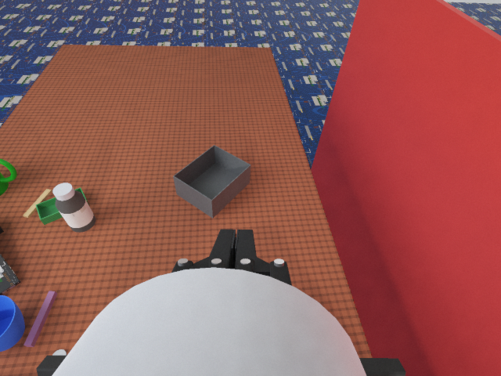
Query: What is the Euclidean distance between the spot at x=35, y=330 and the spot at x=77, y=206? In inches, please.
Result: 8
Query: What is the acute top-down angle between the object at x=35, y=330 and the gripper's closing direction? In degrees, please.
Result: 89
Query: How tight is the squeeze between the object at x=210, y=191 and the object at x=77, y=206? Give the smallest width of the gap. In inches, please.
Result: 6
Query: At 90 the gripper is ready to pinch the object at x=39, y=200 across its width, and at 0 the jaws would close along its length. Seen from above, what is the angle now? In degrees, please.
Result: 79
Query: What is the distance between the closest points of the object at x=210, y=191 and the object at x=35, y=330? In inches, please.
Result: 11
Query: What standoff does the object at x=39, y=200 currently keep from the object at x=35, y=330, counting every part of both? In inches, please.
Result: 7
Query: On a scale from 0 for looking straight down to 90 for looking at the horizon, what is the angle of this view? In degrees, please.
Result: 42
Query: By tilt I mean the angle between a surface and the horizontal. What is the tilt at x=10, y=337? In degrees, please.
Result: 79
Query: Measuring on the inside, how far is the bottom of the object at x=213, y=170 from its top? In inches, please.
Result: 2
